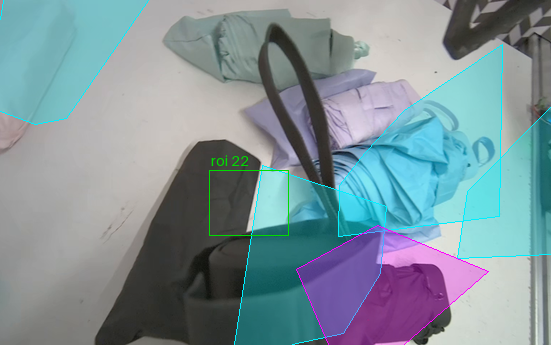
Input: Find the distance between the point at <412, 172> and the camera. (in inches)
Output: 8.2
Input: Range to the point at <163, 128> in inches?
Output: 9.9
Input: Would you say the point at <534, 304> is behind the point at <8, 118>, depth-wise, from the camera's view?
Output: yep
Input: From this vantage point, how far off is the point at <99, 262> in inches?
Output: 7.7
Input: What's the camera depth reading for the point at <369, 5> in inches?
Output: 15.6
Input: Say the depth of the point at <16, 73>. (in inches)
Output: 8.6
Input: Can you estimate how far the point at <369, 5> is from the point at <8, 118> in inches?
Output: 18.4
